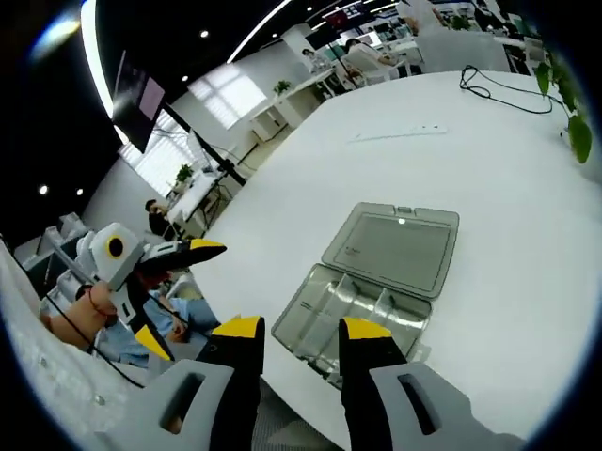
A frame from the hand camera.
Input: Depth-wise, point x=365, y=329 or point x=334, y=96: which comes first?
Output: I'd say point x=365, y=329.
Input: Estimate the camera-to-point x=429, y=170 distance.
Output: 292mm.
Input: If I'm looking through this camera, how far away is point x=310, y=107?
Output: That's 3527mm.
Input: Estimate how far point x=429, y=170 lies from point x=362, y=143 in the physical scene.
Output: About 233mm.
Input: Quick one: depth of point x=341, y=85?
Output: Close to 3341mm.
